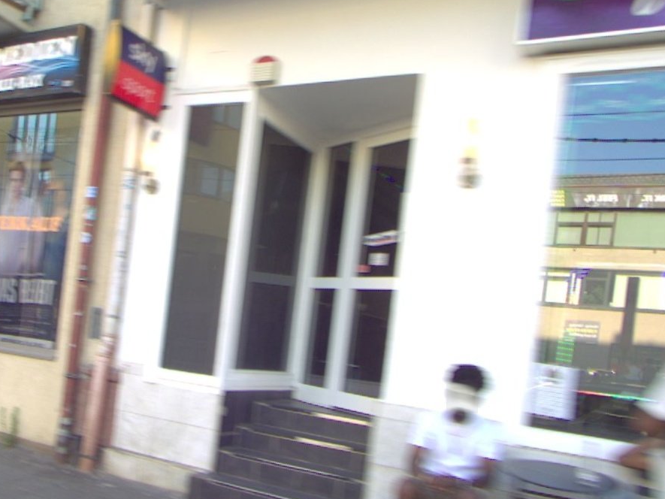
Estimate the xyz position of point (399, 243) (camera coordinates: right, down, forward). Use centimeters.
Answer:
(51, -4, 621)

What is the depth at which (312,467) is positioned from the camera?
5598 millimetres

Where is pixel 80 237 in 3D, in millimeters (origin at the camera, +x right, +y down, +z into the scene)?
(-2252, -126, 6432)

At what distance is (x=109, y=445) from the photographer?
19.6ft

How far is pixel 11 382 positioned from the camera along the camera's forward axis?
21.6 ft

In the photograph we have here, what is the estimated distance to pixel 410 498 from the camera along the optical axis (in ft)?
13.7

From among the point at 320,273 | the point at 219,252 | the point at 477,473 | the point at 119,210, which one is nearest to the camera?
the point at 477,473

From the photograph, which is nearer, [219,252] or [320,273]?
[219,252]

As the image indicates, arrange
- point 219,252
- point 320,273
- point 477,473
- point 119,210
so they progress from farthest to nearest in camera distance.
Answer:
1. point 320,273
2. point 119,210
3. point 219,252
4. point 477,473

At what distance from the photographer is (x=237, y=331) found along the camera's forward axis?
580 cm

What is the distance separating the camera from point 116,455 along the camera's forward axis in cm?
584

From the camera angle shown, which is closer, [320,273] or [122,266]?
[122,266]

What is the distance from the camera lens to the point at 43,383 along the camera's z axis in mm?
6403

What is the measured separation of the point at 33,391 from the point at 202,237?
2.24 metres

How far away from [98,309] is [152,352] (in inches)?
28.0

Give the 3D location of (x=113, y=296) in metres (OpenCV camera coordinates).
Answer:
(-1.83, 0.37, 6.06)

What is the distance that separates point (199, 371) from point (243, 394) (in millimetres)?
452

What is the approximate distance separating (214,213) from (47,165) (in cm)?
247

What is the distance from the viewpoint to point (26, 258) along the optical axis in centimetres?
723

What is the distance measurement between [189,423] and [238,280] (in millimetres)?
1163

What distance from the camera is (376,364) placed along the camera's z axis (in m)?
7.04

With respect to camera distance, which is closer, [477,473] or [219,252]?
[477,473]

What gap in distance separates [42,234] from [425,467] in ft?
13.8
